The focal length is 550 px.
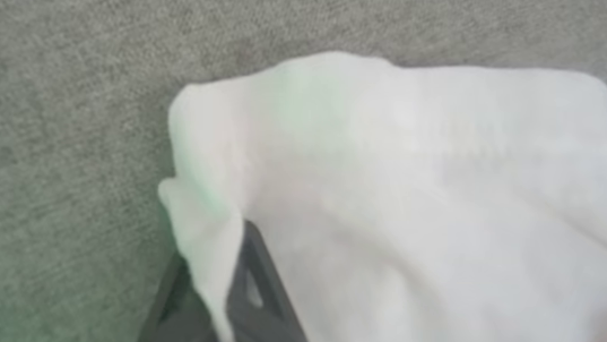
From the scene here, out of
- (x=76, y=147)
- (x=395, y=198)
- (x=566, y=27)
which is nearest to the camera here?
(x=76, y=147)

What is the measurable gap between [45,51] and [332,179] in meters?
0.055

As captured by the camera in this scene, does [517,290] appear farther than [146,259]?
Yes

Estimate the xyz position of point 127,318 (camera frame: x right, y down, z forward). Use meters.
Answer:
(-0.028, 0.023, 0.085)

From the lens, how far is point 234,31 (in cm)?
10.2

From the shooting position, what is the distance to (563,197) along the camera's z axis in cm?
13.0

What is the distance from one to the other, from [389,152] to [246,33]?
0.036 m

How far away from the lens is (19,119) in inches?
3.24

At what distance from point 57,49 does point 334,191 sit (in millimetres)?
55

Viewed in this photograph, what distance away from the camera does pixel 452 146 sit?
0.390 ft

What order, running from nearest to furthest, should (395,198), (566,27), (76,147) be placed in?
(76,147) < (395,198) < (566,27)

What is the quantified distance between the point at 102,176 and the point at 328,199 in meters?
0.041

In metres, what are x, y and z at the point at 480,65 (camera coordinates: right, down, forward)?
(0.039, -0.024, 0.129)

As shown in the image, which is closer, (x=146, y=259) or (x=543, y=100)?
(x=146, y=259)

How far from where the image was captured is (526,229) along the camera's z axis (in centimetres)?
12.5

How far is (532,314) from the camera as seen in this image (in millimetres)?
123

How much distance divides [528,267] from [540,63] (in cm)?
4.9

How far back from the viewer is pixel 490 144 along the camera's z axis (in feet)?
0.404

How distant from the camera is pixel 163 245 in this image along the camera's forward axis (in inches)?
3.53

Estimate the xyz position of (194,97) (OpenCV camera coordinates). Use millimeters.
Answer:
(-19, -13, 96)

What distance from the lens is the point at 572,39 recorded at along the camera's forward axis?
145 millimetres

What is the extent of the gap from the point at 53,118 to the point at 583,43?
0.128 meters

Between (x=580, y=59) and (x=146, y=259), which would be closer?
(x=146, y=259)
